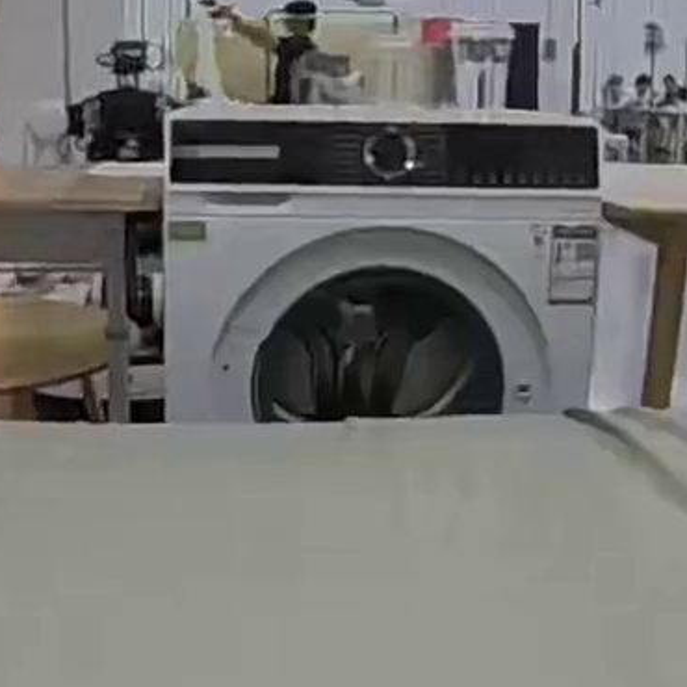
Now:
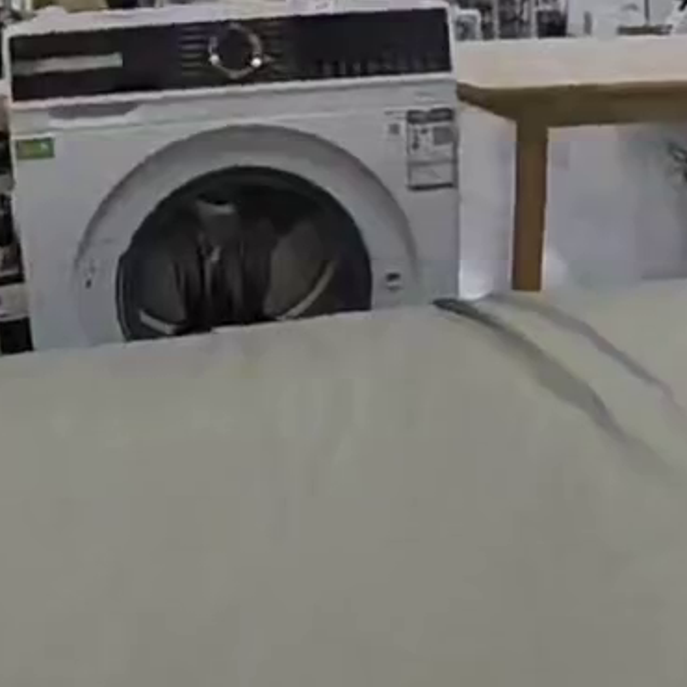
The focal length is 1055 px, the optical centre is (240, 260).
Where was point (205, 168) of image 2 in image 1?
[349, 265]
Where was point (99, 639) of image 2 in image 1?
out of view
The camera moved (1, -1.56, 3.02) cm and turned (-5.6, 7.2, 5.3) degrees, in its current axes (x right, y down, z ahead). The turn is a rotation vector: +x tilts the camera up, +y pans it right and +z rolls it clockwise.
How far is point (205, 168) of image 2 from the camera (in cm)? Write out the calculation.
Same point in image 1: (349, 265)
Lens distortion: small
Without the rotation = (349, 265) rotated by (5.6, -7.2, -5.3) degrees = (212, 158)
Disparity in y = 158 - 168 = -10 px
Pixels from centre = 158 - 260 = -102 px
Depth = (focal length × move down - pixels from centre × move ahead) / disparity = (1055 × (-1.56) - (-102) × 3.02) / (-10) = (-1645.8 - (-308.04)) / (-10) = -1337.76 / (-10) = 133.8 cm
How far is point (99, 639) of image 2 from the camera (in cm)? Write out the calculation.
Same point in image 1: out of view, so can't triangulate
Depth ≈ 50.9 cm
